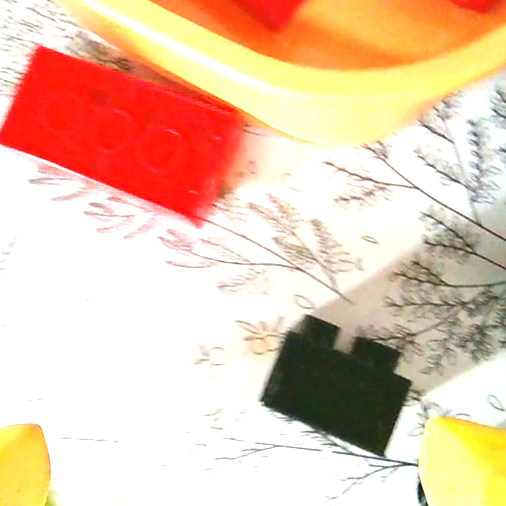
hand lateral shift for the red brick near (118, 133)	Left: 3 centimeters
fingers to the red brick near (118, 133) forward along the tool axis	7 centimeters
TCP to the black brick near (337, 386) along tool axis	2 centimeters
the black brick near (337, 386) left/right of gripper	Right
